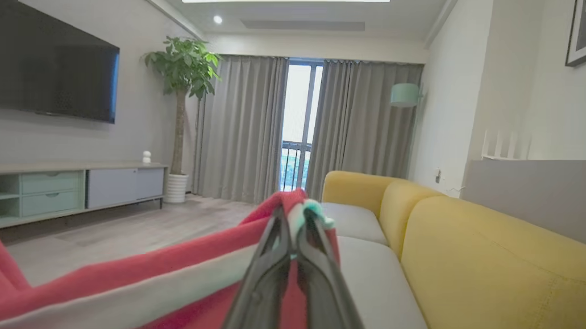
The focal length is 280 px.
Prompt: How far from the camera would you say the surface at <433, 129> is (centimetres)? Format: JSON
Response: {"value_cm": 252.3}

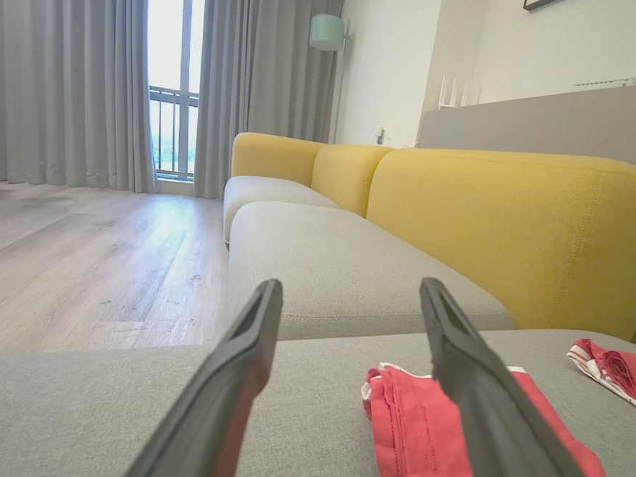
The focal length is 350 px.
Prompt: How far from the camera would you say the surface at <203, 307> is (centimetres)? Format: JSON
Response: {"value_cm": 129.1}

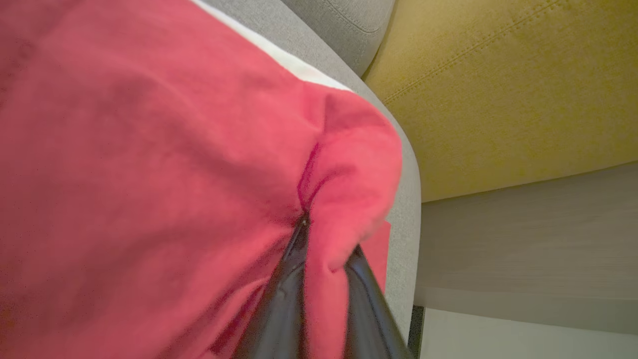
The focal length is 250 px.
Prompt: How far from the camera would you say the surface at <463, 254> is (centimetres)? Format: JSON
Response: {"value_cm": 46.0}

